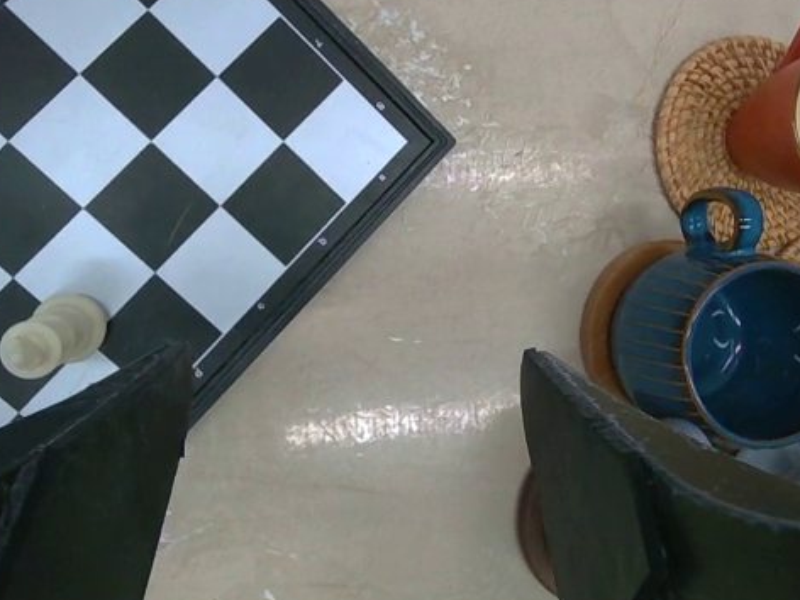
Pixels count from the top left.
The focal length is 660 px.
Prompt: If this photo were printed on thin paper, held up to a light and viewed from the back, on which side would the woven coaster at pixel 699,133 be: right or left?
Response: left

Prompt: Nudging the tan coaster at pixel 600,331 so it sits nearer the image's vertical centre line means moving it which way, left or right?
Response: left

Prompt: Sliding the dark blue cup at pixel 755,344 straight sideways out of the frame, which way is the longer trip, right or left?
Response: left

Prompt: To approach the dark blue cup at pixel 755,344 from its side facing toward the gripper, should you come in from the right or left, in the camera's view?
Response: left

